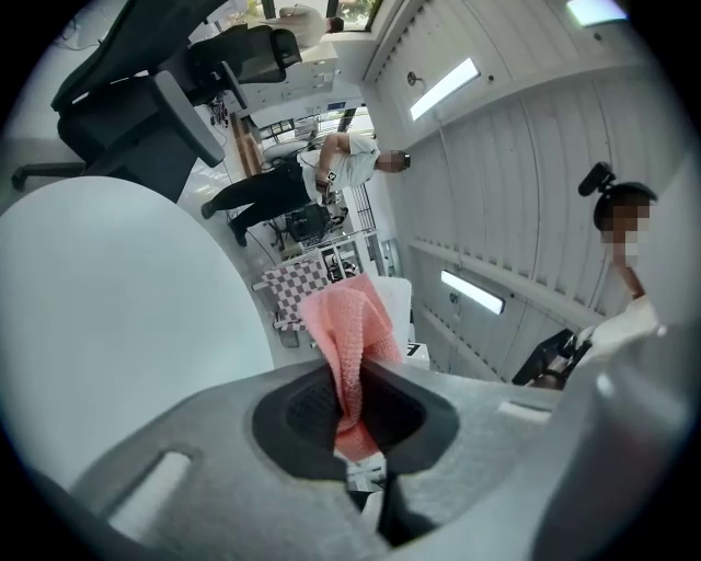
[INFO] the cloth at pixel 348,340 to the spot at 277,240 straight line: 3.16 m
[INFO] camera range to the spot at 448,281: 2.53 m
[INFO] the spot at 395,370–the spot at 448,281 distance: 2.93 m
[INFO] the spot at 395,370 z-depth: 0.08 m
[INFO] the cloth at pixel 348,340 distance from viewpoint: 0.09 m
[INFO] farther target (the spot at 256,138, the spot at 422,350): The spot at 256,138
[INFO] the spot at 311,214 camera range: 3.00 m
